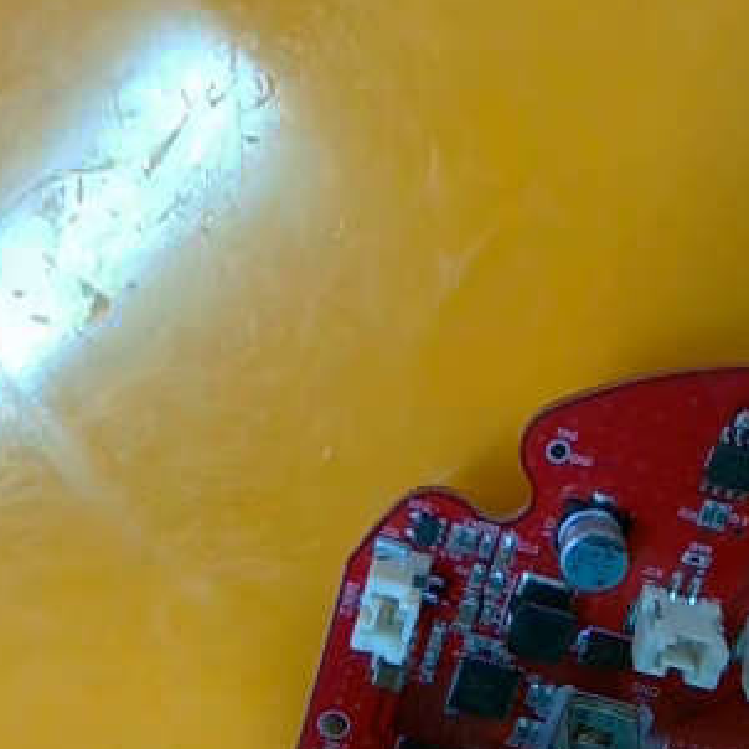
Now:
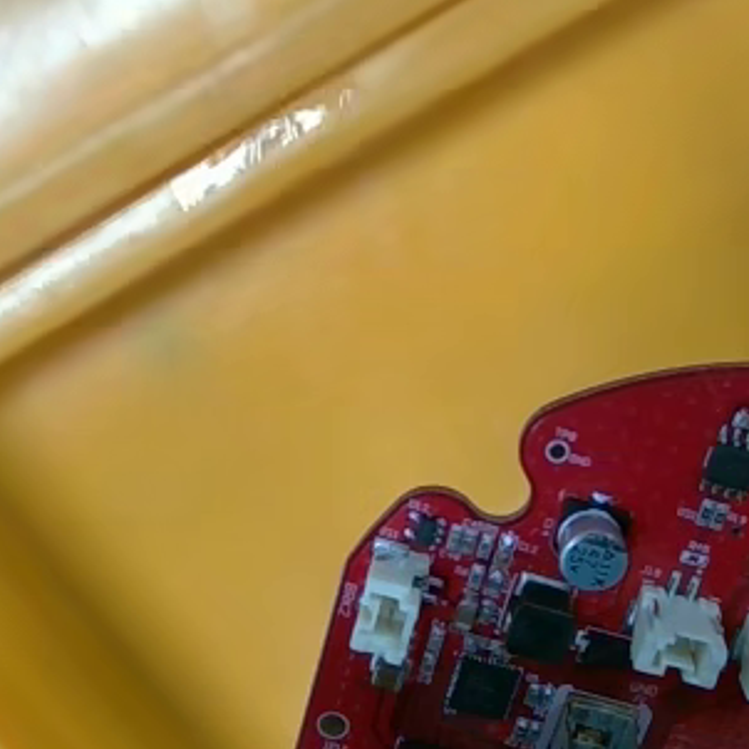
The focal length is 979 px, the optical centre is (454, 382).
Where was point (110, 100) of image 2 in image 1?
out of view
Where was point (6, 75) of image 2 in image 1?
out of view
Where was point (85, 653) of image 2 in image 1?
out of view
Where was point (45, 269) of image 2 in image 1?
out of view
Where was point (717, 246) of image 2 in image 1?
out of view
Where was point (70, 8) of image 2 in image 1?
out of view
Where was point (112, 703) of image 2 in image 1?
out of view
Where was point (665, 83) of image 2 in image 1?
out of view
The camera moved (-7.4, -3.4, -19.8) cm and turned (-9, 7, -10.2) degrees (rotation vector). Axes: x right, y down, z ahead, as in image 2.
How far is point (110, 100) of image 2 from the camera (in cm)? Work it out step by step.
Same point in image 1: out of view, so can't triangulate
Estimated depth ≈ 27.2 cm
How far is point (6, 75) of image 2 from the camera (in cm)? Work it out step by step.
Same point in image 1: out of view, so can't triangulate
Estimated depth ≈ 26.9 cm
